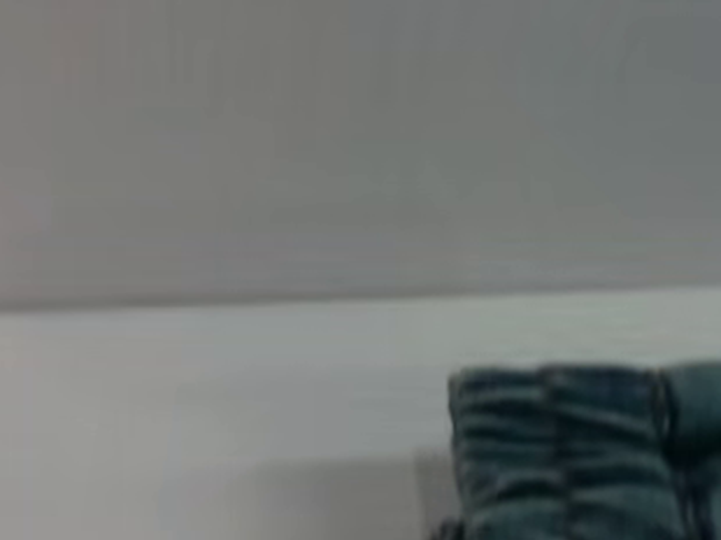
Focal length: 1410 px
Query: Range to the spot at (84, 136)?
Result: 0.323 m
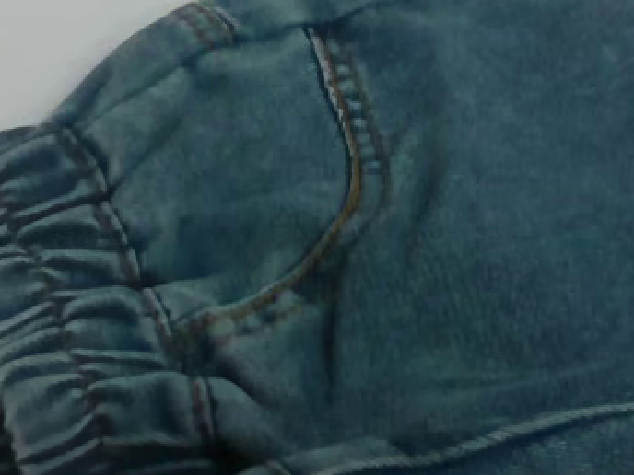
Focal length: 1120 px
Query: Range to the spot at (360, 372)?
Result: 0.270 m
